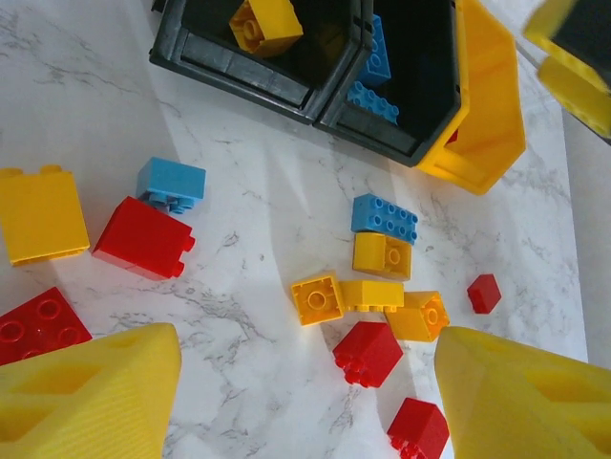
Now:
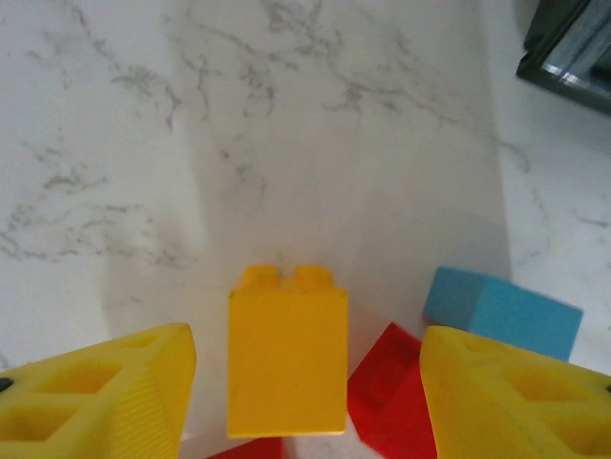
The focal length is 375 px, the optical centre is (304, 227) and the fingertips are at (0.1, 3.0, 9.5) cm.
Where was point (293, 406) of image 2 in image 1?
[52, 237]
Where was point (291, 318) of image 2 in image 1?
[37, 189]
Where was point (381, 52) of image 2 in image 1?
[70, 49]
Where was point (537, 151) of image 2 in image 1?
[183, 106]
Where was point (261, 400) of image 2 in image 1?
[29, 237]
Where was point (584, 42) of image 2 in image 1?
[175, 40]
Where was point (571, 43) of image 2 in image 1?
[169, 40]
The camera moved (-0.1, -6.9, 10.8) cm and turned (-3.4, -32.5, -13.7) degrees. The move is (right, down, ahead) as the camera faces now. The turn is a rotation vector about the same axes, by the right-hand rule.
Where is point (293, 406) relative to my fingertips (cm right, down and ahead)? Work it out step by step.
In image 1: (52, 237)
Lens distortion: small
Without the rotation = (52, 237) rotated by (3.4, 32.5, 13.7) degrees = (299, 188)
Parallax in y = 188 - 406 = -218 px
Pixels from centre = 188 - 227 = -39 px
Depth = (focal length * move down - pixels from centre * move ahead) / parallax = (375 * (-6.9) - (-39) * 10.8) / (-218) = (-2587.5 - (-421.2)) / (-218) = -2166.3 / (-218) = 9.9 cm
Right of the camera = (x - centre x) * depth / focal length = (293 - 304) * 9.9 / 375 = -0.3 cm
Down from the camera = (y - centre y) * depth / focal length = (406 - 227) * 9.9 / 375 = 4.7 cm
Offset = (right, down, depth) - fingertips = (-0.3, 4.7, 9.9) - (0.1, 3.0, 9.5) = (-0.4, 1.7, 0.4) cm
Between the fingers? maybe
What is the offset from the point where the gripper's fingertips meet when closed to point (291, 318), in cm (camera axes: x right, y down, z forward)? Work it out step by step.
In image 1: (37, 189)
Lens distortion: small
Without the rotation = (37, 189) rotated by (3.4, 32.5, 13.7) degrees = (297, 146)
Parallax in y = 146 - 318 = -172 px
Pixels from centre = 146 - 227 = -81 px
Depth = (focal length * move down - pixels from centre * move ahead) / parallax = (375 * (-6.9) - (-81) * 10.8) / (-172) = (-2587.5 - (-874.8)) / (-172) = -1712.7 / (-172) = 10.0 cm
Right of the camera = (x - centre x) * depth / focal length = (291 - 304) * 10.0 / 375 = -0.3 cm
Down from the camera = (y - centre y) * depth / focal length = (318 - 227) * 10.0 / 375 = 2.4 cm
Offset = (right, down, depth) - fingertips = (-0.3, 2.4, 10.0) - (0.1, 3.0, 9.5) = (-0.4, -0.6, 0.5) cm
Between the fingers? maybe
